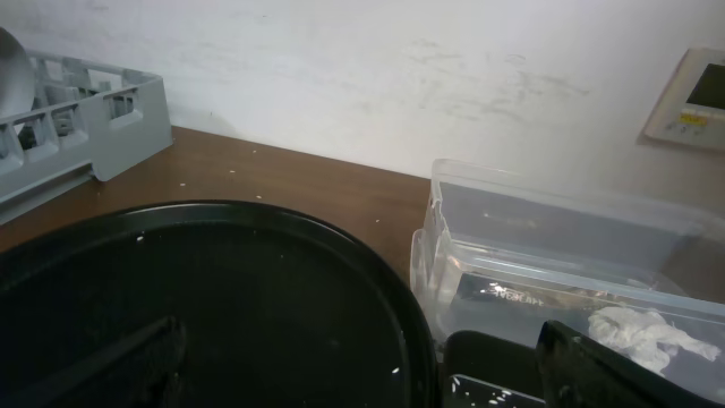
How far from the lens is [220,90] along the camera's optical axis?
2.012 ft

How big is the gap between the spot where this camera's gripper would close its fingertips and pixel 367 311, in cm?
24.4

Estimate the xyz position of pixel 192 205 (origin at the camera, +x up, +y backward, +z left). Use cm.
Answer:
(-0.3, -41.5, 18.9)

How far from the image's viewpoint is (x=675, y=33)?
48.1 cm

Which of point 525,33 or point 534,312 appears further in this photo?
point 525,33

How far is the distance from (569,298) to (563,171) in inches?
15.59

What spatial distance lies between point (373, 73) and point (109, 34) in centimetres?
44.0

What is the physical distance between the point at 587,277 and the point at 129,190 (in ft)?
1.85

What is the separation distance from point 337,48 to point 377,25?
0.226 feet

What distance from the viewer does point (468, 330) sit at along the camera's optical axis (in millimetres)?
293

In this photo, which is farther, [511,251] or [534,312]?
[511,251]

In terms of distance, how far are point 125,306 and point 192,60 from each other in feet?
1.46

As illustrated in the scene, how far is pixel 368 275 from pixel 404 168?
11.99 inches

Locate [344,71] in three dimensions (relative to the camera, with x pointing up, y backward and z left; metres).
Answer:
(0.203, -0.569, 0.022)

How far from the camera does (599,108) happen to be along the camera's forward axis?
538mm

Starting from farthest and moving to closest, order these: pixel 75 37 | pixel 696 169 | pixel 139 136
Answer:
pixel 75 37, pixel 696 169, pixel 139 136

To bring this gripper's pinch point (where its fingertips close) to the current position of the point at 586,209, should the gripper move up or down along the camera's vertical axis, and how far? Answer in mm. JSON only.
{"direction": "up", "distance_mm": 28}

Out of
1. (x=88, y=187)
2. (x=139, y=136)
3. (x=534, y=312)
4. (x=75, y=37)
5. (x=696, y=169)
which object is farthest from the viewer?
(x=75, y=37)

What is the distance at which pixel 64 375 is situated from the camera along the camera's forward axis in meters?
0.06

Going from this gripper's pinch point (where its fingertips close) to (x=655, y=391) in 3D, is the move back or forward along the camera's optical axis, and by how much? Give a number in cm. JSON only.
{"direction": "back", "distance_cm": 3.5}

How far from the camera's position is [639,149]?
1.826 feet

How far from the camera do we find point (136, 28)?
1.925 feet

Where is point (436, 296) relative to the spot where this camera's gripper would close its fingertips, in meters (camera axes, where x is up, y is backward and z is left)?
(-0.039, -0.197, -0.062)

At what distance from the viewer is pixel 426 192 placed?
582mm

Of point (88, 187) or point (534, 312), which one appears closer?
point (534, 312)

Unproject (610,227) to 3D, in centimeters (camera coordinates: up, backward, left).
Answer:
(-2.8, -42.2, -29.0)

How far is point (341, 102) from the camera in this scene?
23.31 inches
